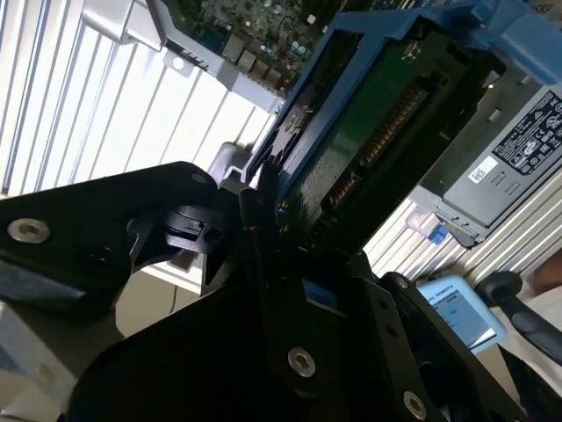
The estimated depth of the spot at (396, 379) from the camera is 2.9 in.
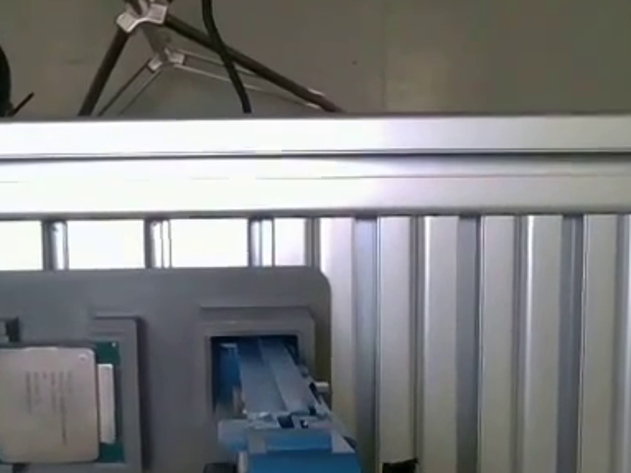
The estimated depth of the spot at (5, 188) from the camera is 9.4 in.
